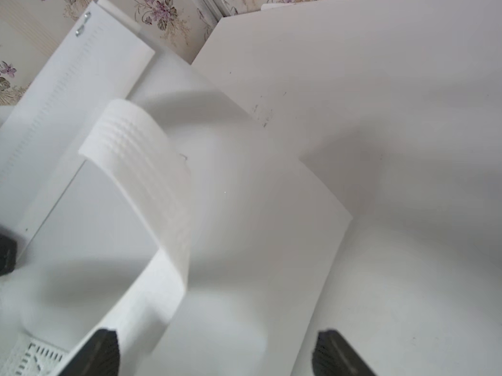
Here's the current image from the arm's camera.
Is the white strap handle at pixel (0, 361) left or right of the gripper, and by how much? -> 3.7 inches left
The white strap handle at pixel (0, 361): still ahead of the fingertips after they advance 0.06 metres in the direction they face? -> no
